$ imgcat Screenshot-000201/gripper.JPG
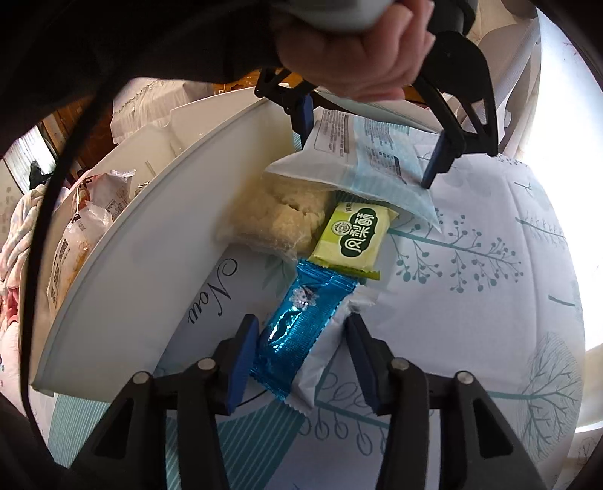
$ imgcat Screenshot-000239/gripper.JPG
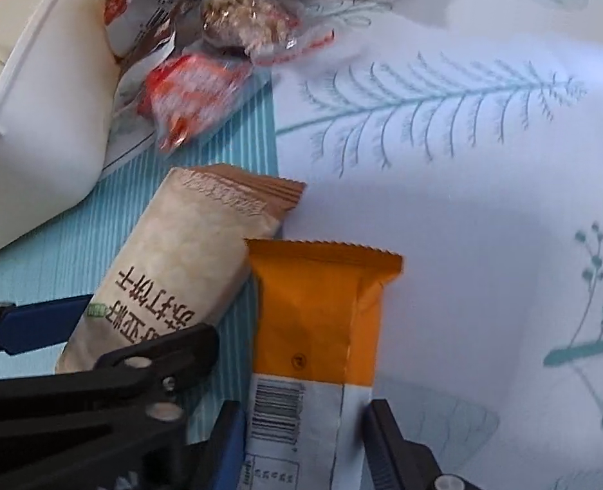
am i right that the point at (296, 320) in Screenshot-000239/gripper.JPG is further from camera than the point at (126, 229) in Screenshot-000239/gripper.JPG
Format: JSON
{"answer": false}
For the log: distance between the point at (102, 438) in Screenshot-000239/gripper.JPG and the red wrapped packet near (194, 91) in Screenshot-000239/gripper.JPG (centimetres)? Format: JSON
{"answer_cm": 15.5}
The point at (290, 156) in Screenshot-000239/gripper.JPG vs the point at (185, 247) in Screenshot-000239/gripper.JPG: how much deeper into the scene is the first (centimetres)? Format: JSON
{"answer_cm": 2.5}
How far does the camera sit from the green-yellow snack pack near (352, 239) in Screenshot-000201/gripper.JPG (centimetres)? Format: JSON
{"answer_cm": 14.4}
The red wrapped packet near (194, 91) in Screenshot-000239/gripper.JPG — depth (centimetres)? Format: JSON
{"answer_cm": 16.9}
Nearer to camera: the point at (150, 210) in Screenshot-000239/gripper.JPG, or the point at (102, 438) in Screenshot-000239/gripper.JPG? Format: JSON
{"answer": "point at (102, 438) in Screenshot-000239/gripper.JPG"}
